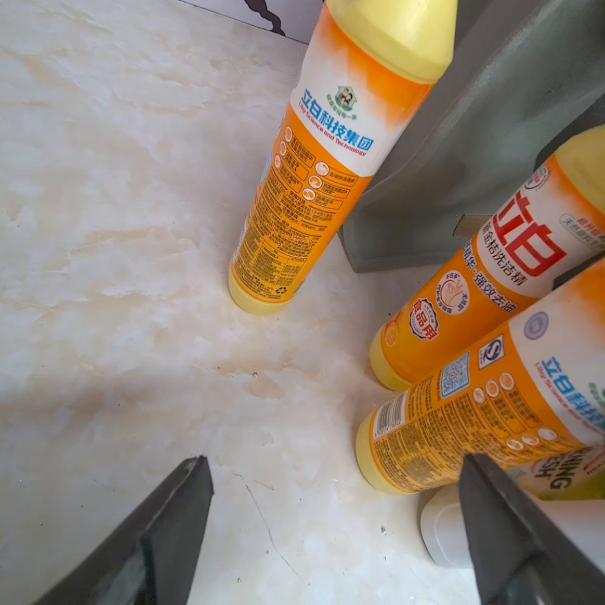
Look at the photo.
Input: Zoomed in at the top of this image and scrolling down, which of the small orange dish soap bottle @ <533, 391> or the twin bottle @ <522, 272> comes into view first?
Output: The twin bottle
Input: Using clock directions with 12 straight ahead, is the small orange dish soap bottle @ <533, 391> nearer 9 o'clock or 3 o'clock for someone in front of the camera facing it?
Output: 9 o'clock
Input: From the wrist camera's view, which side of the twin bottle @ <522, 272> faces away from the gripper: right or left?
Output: Right
